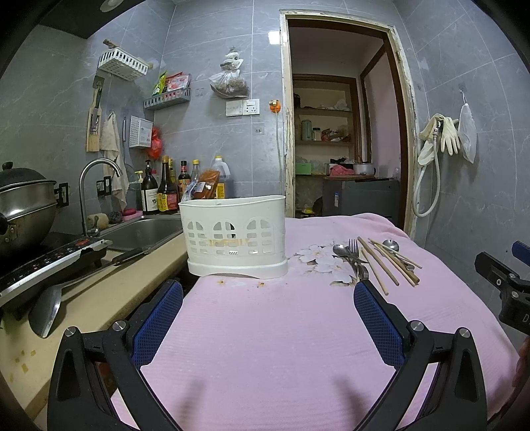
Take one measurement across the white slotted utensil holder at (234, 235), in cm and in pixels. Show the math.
Actual size ≈ 13.8 cm
Edges: (232, 198), (236, 274)
Size in pixels = √((236 - 232)² + (274 - 198)²) = 76 px
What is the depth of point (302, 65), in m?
1.772
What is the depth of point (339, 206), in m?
1.352
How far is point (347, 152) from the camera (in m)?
2.115
